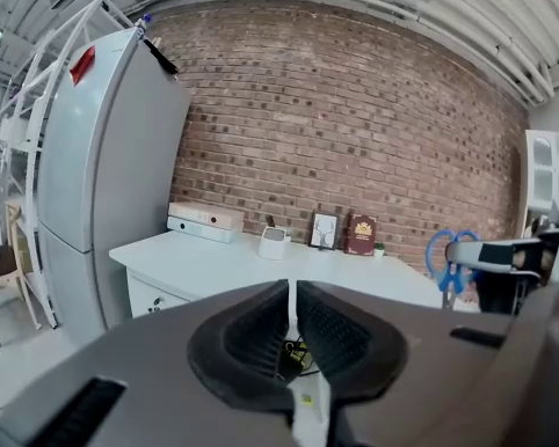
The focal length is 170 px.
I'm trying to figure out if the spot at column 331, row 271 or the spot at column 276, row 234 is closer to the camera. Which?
the spot at column 331, row 271
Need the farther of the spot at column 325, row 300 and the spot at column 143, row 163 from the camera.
the spot at column 143, row 163
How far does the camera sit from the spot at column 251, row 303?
roughly 8 cm
